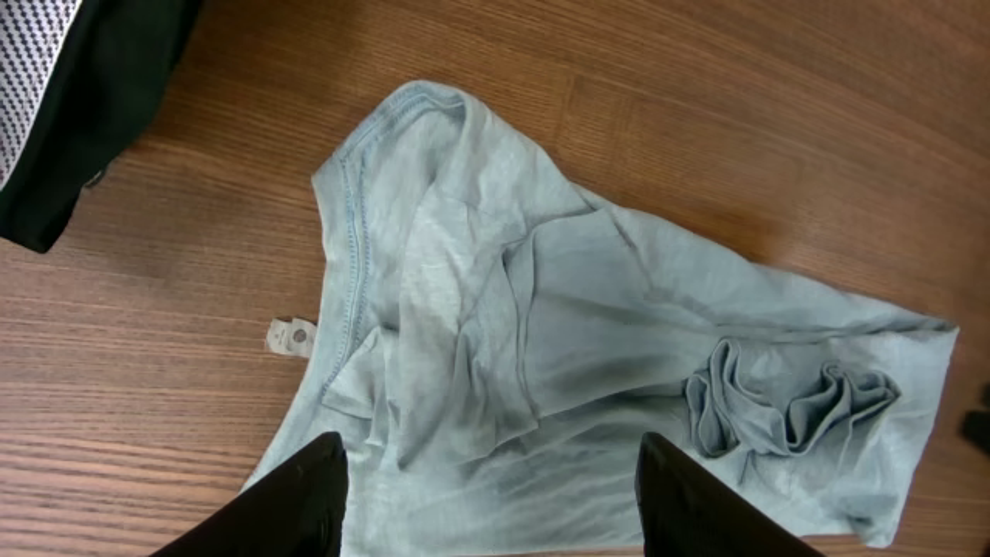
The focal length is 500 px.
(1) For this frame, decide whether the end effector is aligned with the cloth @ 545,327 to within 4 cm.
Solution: No
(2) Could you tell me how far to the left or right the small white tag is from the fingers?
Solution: 9.8 cm left
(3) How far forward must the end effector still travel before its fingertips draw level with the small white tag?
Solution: 13.2 cm
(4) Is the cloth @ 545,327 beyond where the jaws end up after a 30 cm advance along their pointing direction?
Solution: No
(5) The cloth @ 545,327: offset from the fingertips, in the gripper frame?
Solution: 2.7 cm right, 7.4 cm down, 16.9 cm forward
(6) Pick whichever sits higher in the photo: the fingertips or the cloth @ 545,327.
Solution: The cloth @ 545,327
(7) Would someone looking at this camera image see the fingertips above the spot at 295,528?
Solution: Yes
